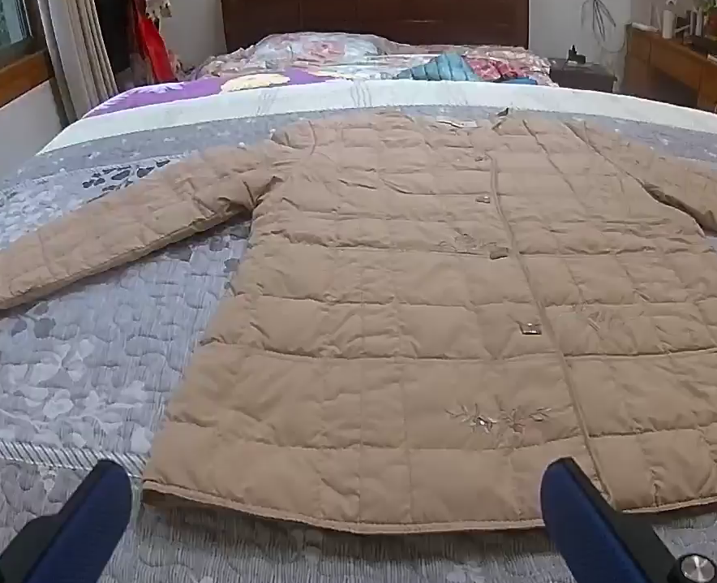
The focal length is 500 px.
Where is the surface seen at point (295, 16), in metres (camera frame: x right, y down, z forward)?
(-0.354, -1.639, 2.616)

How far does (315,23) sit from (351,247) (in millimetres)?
2728

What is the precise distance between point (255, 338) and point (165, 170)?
1.155ft

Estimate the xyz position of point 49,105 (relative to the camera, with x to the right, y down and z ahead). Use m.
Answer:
(-1.292, -0.814, 1.702)

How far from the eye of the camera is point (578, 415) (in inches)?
10.83

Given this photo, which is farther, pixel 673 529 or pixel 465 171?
pixel 465 171

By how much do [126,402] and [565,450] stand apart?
0.942 ft

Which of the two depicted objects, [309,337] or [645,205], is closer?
[309,337]

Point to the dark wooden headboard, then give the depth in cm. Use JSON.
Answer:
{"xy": [375, 2], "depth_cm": 256.6}

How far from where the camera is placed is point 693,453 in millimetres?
245

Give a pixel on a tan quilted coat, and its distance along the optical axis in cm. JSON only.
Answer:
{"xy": [465, 315], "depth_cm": 34.7}

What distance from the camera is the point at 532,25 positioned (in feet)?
8.602

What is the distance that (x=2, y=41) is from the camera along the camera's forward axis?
1.497 m

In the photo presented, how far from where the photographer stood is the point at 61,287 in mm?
422

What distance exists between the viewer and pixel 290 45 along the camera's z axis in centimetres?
238.9

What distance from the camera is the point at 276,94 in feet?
2.830

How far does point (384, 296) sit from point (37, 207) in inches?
20.20

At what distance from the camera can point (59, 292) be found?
1.369ft

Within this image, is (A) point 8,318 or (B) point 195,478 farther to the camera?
(A) point 8,318
